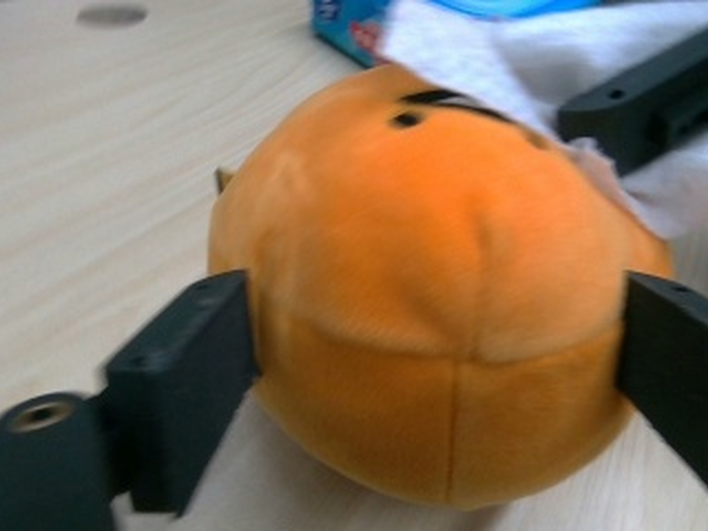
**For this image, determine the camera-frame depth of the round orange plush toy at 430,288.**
2.8 inches

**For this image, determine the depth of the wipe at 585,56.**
4.8 inches

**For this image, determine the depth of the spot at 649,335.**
2.9 inches

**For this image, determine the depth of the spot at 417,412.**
2.9 inches

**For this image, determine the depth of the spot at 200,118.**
11.2 inches

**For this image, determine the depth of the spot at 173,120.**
11.0 inches

